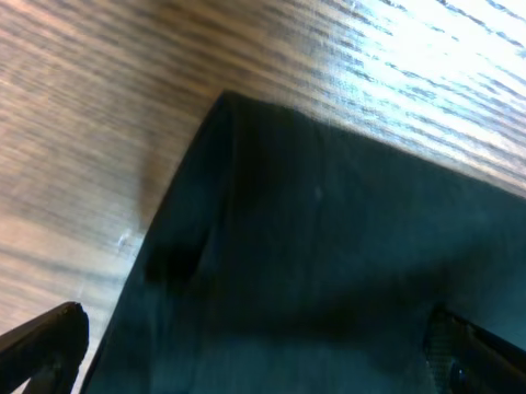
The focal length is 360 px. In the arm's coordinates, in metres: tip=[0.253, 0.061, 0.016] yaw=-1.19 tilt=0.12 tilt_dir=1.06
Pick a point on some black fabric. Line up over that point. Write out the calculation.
Black fabric: pixel (318, 234)
Where the gripper would land: (262, 273)
Error right in the image ≈ 0.017 m
Error up in the image ≈ 0.015 m
Image right, in the arm's axes = (cos(yaw), sin(yaw)) = (cos(-1.19), sin(-1.19)) = (0.372, -0.928)
Image up, in the arm's axes = (-sin(yaw), cos(yaw)) = (0.928, 0.372)
Move = error right × image right + error up × image up = 0.017 × (0.372, -0.928) + 0.015 × (0.928, 0.372) = (0.020, -0.010) m
New position = tip + move = (0.253, 0.061) + (0.020, -0.010) = (0.273, 0.051) m
Length of the move = √(0.020² + (-0.010)²) = 0.022 m
Already lined up (within 0.02 m)? 0.022 ≥ 0.02, so no
